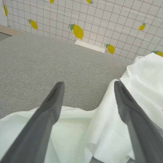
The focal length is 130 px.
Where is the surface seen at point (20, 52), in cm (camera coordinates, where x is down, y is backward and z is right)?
(-7.3, -31.1, -15.0)

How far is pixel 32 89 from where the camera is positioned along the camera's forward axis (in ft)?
0.757

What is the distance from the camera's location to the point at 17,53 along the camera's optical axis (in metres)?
0.304

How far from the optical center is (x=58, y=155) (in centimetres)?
15.9

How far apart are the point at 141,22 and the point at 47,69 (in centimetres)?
69.7

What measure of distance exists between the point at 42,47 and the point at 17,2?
29.11 inches

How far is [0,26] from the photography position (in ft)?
3.243

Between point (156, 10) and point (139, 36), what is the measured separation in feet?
0.521

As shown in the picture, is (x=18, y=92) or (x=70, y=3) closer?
(x=18, y=92)

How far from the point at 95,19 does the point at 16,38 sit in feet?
1.831

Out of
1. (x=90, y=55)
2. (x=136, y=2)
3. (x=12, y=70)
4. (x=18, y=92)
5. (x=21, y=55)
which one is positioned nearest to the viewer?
(x=18, y=92)

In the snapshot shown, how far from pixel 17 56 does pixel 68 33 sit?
2.147ft

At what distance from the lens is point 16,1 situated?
82.6 cm

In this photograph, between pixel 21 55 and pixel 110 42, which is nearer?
pixel 21 55

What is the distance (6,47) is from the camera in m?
0.322

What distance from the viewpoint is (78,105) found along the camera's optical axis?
0.222 m

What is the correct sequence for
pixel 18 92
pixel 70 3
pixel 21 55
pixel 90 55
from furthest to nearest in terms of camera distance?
pixel 70 3, pixel 90 55, pixel 21 55, pixel 18 92

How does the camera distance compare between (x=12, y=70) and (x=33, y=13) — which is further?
(x=33, y=13)

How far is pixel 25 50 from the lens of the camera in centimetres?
32.2

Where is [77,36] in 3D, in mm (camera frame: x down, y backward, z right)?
(-319, -880, -29)

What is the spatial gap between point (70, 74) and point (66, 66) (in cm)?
2.8

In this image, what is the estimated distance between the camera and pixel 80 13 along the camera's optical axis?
77.6 cm

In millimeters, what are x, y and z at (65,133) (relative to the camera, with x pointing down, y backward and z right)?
(72, -179, -23)
